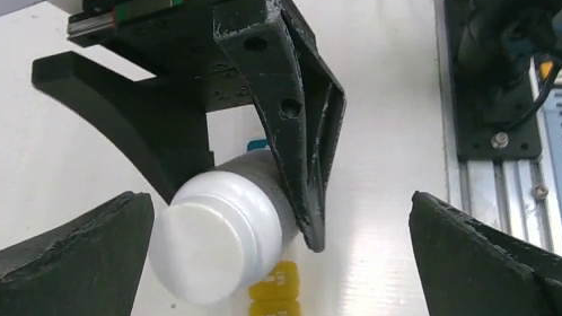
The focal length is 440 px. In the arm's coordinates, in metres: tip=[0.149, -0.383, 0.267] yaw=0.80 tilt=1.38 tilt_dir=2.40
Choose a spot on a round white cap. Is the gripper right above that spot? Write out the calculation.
Round white cap: at (203, 249)
Spot straight below the gripper: (328, 315)
Error right in the picture: about -0.030 m
Error up in the picture: about -0.011 m (measured in the arm's xy plane; from this camera angle, the point appears above the landing spot)
Picture right, in the arm's axes = (cos(yaw), sin(yaw)) = (cos(0.80), sin(0.80)) = (0.697, 0.717)
Picture up, in the arm's axes = (-sin(yaw), cos(yaw)) = (-0.717, 0.697)
Move = error right * picture right + error up * picture up = -0.030 * (0.697, 0.717) + (-0.011) * (-0.717, 0.697) = (-0.013, -0.029) m
Goal = tip + move = (0.149, -0.383) + (-0.013, -0.029) = (0.136, -0.412) m
Distance to move = sqrt((-0.013)^2 + (-0.029)^2) = 0.032 m
Lined up (within 0.02 m)? 0.032 >= 0.02, so no
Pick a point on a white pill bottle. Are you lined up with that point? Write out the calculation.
White pill bottle: at (226, 229)
Spot straight below the gripper: (328, 315)
Error right in the picture: about -0.020 m
Error up in the picture: about -0.005 m (measured in the arm's xy plane; from this camera angle, the point appears above the landing spot)
Picture right, in the arm's axes = (cos(yaw), sin(yaw)) = (cos(0.80), sin(0.80)) = (0.697, 0.717)
Picture up, in the arm's axes = (-sin(yaw), cos(yaw)) = (-0.717, 0.697)
Move = error right * picture right + error up * picture up = -0.020 * (0.697, 0.717) + (-0.005) * (-0.717, 0.697) = (-0.010, -0.018) m
Goal = tip + move = (0.149, -0.383) + (-0.010, -0.018) = (0.139, -0.401) m
Distance to move = sqrt((-0.010)^2 + (-0.018)^2) = 0.021 m
Lined up (within 0.02 m)? 0.021 >= 0.02, so no
